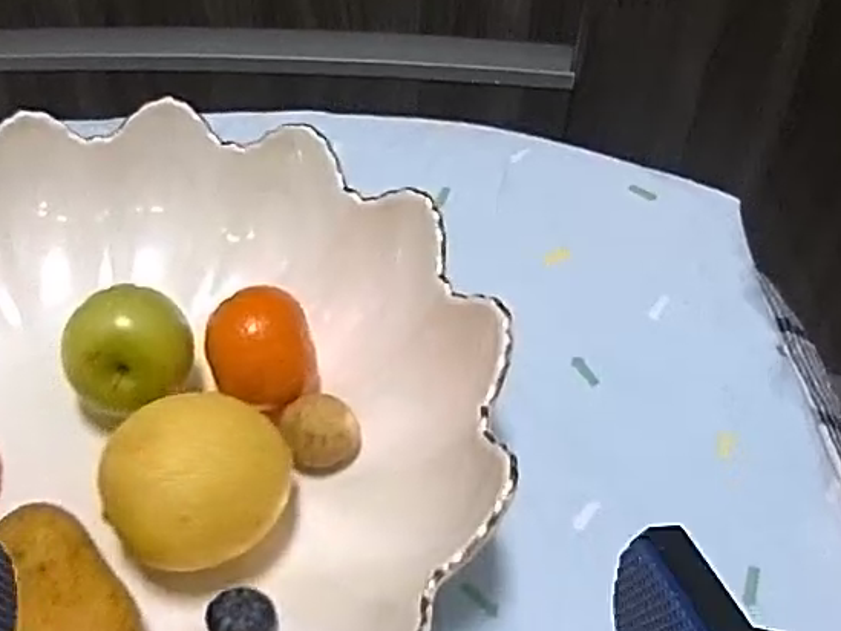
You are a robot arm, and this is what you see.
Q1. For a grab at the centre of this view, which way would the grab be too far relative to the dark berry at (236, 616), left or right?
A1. right

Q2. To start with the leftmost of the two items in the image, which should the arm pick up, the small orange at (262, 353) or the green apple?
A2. the green apple

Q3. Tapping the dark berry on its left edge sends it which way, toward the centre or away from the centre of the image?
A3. toward the centre

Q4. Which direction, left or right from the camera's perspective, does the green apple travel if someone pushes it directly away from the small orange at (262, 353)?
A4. left

